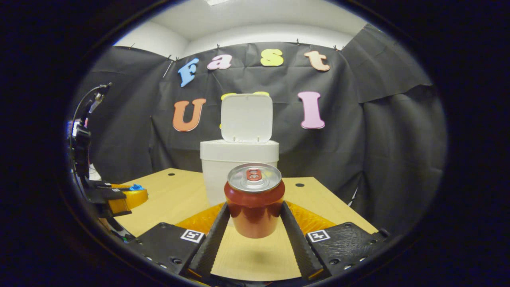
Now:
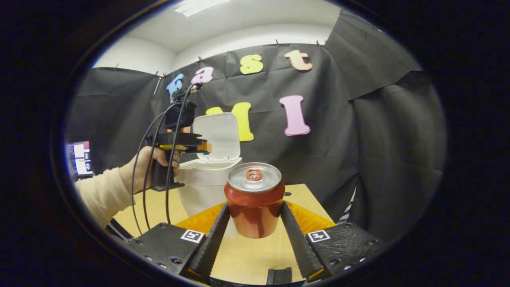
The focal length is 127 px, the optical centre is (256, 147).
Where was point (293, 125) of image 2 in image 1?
[309, 119]
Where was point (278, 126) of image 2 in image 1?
[295, 119]
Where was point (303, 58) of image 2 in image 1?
[322, 59]
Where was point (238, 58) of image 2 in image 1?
[258, 50]
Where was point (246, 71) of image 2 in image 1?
[267, 63]
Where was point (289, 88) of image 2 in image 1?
[306, 85]
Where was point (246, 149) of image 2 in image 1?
hidden
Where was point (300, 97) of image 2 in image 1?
[317, 94]
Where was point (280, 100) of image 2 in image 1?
[299, 94]
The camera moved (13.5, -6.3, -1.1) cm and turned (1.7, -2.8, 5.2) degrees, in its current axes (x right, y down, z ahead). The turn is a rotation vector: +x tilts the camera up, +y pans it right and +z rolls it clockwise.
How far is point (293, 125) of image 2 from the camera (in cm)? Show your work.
In image 1: (309, 119)
Lens distortion: too large to triangulate
Estimated depth ≈ 77.4 cm
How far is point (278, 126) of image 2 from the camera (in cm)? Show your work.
In image 1: (295, 119)
Lens distortion: too large to triangulate
Estimated depth ≈ 80.7 cm
